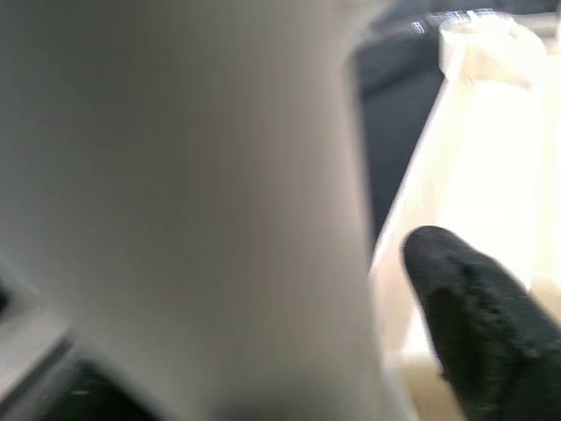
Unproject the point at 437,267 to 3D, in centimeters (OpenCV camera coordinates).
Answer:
(3.0, 1.1, 6.9)

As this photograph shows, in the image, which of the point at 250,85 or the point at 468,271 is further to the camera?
the point at 468,271

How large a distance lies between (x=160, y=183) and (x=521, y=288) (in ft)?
0.21

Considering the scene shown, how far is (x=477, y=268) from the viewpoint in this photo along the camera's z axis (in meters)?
0.06

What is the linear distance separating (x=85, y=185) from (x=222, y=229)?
0.02 m

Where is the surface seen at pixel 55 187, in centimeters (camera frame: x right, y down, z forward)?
(-2.9, -0.3, 4.6)

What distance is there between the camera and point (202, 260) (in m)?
0.05

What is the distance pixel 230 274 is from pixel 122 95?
26 mm

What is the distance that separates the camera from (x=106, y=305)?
0.163 ft

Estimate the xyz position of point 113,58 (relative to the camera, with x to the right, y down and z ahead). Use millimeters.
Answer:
(-17, -16, 36)

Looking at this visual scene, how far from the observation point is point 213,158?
4.4cm

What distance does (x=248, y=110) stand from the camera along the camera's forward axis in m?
0.04

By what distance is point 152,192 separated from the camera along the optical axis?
4.5 centimetres

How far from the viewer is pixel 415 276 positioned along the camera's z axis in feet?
0.24

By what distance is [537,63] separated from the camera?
24.2 centimetres

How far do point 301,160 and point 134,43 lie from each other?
0.02m

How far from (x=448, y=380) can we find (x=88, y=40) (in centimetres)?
7.9

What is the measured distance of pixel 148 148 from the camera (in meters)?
0.04
